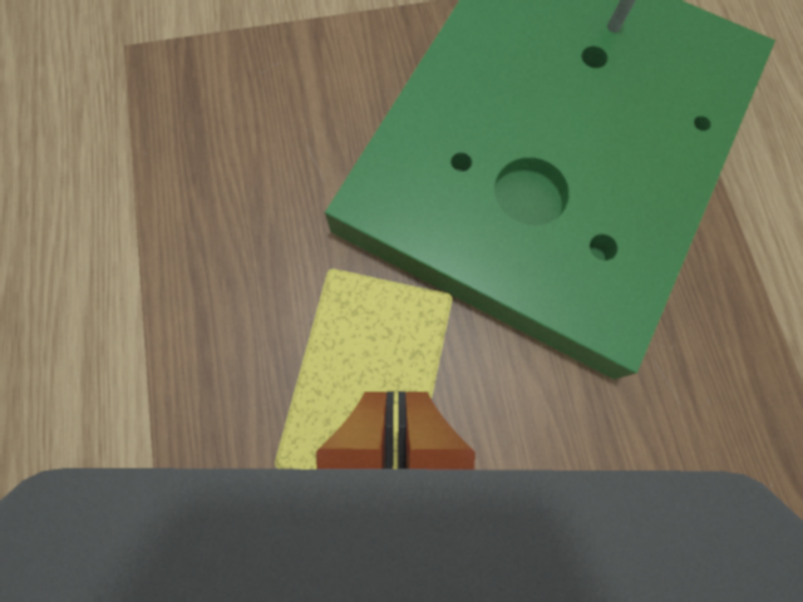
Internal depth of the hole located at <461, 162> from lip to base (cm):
1.6
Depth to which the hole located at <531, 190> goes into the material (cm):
1.2
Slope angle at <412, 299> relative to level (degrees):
0
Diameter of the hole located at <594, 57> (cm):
1.5
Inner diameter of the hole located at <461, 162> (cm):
1.1
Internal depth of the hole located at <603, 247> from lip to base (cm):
1.6
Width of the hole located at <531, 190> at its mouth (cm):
3.9
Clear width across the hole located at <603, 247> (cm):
1.4
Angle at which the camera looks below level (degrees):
75
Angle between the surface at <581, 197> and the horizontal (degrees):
0
